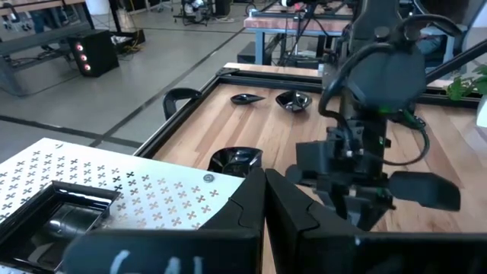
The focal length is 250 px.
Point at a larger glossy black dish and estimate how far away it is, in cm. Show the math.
Position in the image: (233, 160)
Edge pixels: (210, 159), (261, 163)
Size in the image = √((261 − 210)² + (163 − 159)²) = 51 px
Physical size ≈ 9.0 cm
Distance from the camera = focal length × physical size / size in the image = 250 × 9.0 / 51 = 44.1 cm
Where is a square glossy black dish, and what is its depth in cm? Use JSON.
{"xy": [66, 209], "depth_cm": 18.5}
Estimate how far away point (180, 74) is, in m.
3.25
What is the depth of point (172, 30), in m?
5.17
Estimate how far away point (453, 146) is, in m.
0.49
